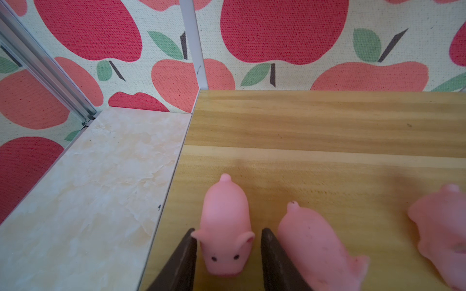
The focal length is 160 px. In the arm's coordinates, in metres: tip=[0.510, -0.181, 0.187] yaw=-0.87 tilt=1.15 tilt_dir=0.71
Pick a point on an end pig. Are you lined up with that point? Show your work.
End pig: at (224, 226)
Where the gripper would land, going straight down: (229, 234)
Gap right in the image: about -0.002 m
Gap up in the image: about 0.001 m
Image right, in the arm's axes = (cos(yaw), sin(yaw)) = (cos(-0.87), sin(-0.87)) = (0.645, -0.764)
Image up, in the arm's axes = (-sin(yaw), cos(yaw)) = (0.764, 0.645)
Move = gap right * image right + gap up * image up = -0.002 * (0.645, -0.764) + 0.001 * (0.764, 0.645) = (-0.001, 0.002) m
Target = tip + move = (0.510, -0.181) + (-0.001, 0.002) = (0.509, -0.179) m
Length of the move = sqrt((-0.001)^2 + 0.002^2) = 0.002 m
Lined up (within 0.02 m)? 0.002 < 0.02, so yes
